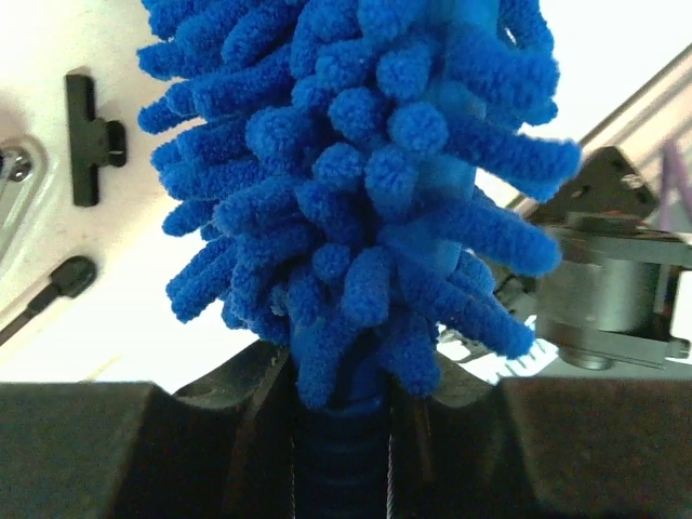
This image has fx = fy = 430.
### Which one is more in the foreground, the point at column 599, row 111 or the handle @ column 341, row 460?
the handle @ column 341, row 460

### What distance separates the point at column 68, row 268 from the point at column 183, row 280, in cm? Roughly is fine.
about 30 cm

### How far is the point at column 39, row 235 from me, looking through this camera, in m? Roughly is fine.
about 0.35 m

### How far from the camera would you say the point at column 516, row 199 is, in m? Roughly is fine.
about 0.35 m

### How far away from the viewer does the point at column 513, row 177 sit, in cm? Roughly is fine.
about 7 cm

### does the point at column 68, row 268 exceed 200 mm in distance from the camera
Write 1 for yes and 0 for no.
1

